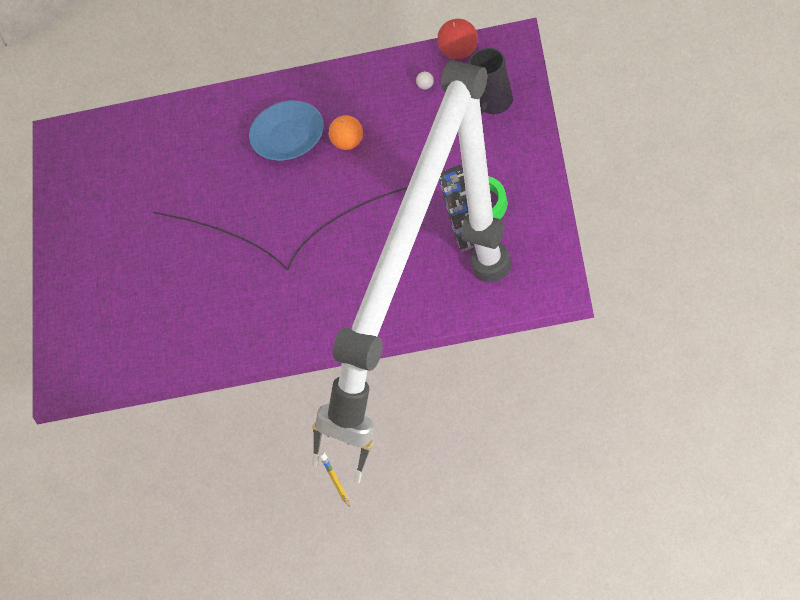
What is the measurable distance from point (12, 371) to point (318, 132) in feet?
3.826

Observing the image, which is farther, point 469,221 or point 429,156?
point 469,221

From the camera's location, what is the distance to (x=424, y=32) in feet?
16.464

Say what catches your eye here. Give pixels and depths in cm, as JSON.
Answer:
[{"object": "plate", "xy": [286, 130], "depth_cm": 392.0}, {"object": "ball", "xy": [424, 80], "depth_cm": 389.2}]

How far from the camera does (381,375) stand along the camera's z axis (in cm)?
448.1

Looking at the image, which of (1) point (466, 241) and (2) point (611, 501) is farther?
(2) point (611, 501)

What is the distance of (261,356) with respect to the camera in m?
3.641

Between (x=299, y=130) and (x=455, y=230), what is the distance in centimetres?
44.4

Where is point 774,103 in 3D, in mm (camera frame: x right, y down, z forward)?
(844, -443, 4699)

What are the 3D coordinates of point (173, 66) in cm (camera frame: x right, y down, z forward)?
(-55.5, -57.2, 510.9)

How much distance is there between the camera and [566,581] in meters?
4.123

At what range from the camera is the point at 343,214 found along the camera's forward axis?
3.783 metres

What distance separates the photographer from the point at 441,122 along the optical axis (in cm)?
326.3

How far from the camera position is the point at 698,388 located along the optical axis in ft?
14.161

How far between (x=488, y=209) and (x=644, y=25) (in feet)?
5.034

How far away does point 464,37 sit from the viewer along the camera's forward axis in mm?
3891

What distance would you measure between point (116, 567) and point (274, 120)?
1.042 m
